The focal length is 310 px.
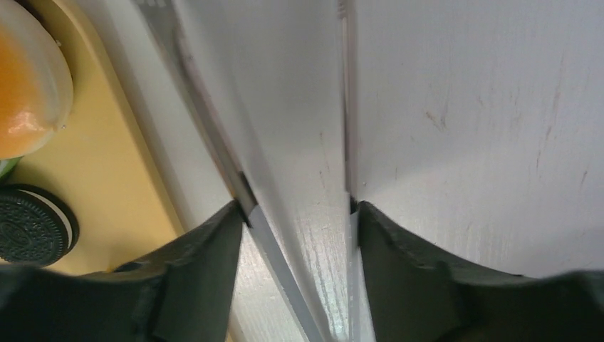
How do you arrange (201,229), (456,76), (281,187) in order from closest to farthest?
1. (201,229)
2. (456,76)
3. (281,187)

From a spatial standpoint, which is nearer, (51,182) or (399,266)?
(399,266)

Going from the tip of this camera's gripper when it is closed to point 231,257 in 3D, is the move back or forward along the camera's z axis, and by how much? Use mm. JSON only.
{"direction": "back", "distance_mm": 31}

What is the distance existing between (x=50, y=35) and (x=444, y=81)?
165 mm

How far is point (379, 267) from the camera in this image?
106 millimetres

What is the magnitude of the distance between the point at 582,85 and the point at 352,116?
0.10 metres

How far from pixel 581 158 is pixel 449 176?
61mm

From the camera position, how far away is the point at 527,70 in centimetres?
12.8

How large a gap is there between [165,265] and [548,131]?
0.16 meters

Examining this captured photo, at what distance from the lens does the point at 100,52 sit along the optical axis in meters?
0.12

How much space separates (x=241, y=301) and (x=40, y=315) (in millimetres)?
162

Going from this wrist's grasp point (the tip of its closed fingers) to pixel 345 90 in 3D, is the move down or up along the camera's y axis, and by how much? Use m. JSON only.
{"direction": "up", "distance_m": 0.052}

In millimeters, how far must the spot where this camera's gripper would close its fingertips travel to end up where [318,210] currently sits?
13

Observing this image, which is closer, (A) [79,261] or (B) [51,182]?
(B) [51,182]

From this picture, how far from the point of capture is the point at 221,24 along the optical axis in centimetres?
12.4

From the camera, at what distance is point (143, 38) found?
127mm

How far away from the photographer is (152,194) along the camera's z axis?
0.15 meters

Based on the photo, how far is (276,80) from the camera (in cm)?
13.3

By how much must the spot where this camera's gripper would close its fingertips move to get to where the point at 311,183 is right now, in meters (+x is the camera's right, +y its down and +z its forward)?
(0.005, -0.011, 0.003)

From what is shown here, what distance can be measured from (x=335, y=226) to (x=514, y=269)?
105 millimetres

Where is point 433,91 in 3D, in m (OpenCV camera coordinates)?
(0.056, -0.035, 0.133)

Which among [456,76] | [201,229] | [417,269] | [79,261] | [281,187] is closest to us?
[417,269]

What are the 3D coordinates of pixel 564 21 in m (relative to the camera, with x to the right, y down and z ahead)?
(0.103, -0.060, 0.121)

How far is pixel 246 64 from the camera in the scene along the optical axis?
0.13 metres

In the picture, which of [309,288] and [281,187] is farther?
[309,288]

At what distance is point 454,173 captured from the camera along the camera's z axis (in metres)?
0.15

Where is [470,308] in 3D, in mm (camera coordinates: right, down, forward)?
(28, 23, 51)
